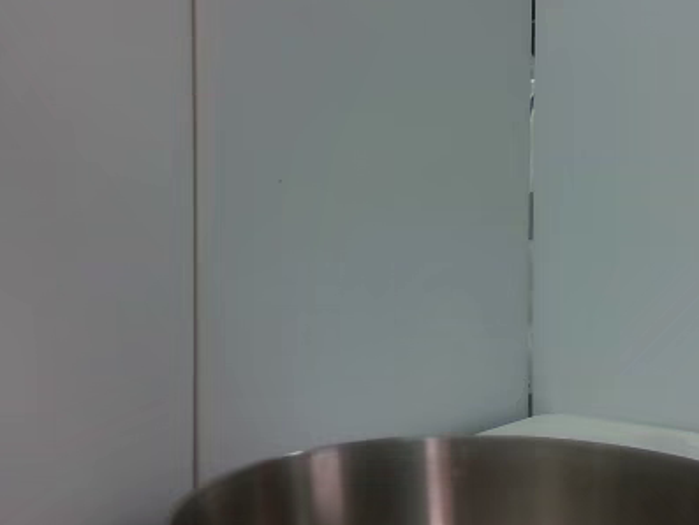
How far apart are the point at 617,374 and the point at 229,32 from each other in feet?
1.508

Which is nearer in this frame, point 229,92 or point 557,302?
point 229,92

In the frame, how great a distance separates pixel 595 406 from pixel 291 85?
41.3 centimetres

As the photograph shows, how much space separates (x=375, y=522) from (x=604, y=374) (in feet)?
1.752

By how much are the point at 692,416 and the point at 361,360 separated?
0.966ft

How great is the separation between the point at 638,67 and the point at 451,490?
54.9 centimetres

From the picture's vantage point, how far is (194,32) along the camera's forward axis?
65.7 cm

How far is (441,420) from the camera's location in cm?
86.7

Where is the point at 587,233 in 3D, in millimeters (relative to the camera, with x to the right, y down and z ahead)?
(208, -25, 931)

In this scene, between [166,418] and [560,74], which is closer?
[166,418]

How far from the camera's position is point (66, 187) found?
59.1cm

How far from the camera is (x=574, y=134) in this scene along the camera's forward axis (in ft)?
3.060

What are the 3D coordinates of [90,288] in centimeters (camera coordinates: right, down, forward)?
(-14.4, 1.4, 60.6)

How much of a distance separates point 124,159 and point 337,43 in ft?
0.676

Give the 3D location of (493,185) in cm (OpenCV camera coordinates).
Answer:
(12.4, -6.6, 91.4)

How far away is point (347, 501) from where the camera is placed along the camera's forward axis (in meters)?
0.435

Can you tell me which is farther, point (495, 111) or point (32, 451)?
point (495, 111)

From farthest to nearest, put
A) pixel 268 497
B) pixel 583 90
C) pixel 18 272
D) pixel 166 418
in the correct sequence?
pixel 583 90
pixel 166 418
pixel 18 272
pixel 268 497

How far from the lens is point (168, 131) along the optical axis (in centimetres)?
64.4

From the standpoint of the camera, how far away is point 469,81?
2.890ft

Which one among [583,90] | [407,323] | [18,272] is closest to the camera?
[18,272]

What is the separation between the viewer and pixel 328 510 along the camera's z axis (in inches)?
16.88

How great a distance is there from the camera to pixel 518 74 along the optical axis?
0.936 m
